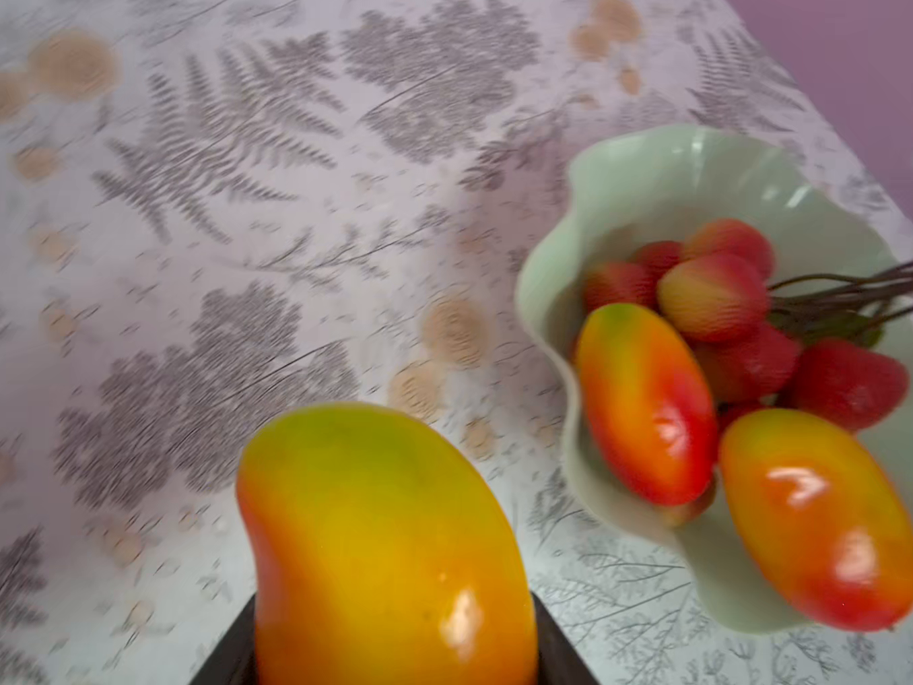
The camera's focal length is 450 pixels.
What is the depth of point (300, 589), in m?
0.070
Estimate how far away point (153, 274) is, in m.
0.215
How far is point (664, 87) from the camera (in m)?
0.325
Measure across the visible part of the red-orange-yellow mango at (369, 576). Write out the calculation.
True size ≈ 4.5 cm
Edge pixels: (257, 585), (521, 564)
Apparent size = sqrt((521 - 257)^2 + (585 - 564)^2) = 265 px
